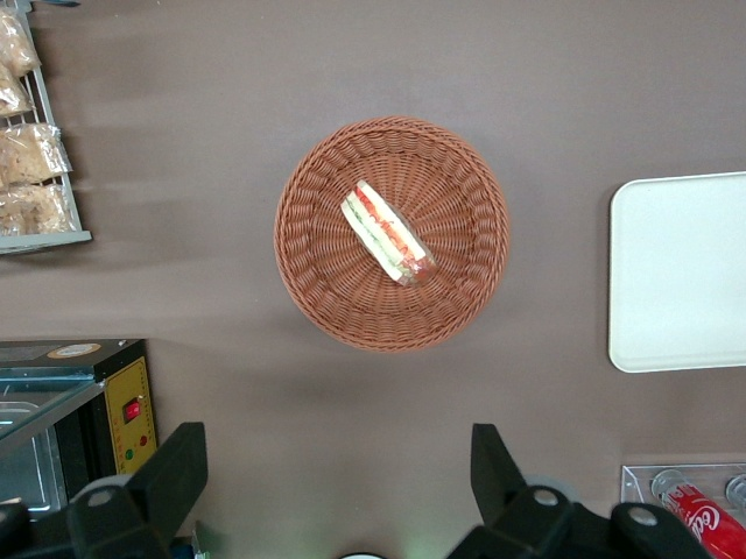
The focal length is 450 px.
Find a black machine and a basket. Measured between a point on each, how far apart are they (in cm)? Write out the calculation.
Black machine: pixel (118, 408), depth: about 58.5 cm
Basket: pixel (315, 280), depth: about 61.1 cm
Difference in the image plane: about 30.4 cm
Depth difference = 61.1 - 58.5 = 2.6 cm
Total distance = sqrt(difference in the image plane^2 + depth difference^2) = sqrt(30.4^2 + 2.6^2) = 30.5 cm
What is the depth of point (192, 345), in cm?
65.7
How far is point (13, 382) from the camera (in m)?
0.548
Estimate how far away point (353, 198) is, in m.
0.548
